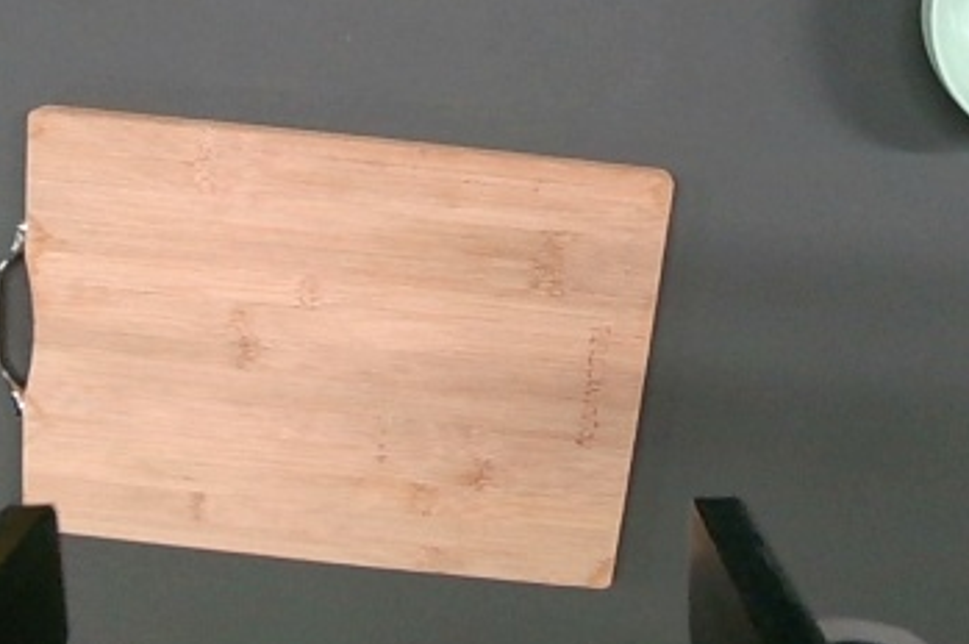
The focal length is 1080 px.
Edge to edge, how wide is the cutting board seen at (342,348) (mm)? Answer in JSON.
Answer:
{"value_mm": 324}
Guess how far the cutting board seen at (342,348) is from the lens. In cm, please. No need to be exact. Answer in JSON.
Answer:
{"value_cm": 57}
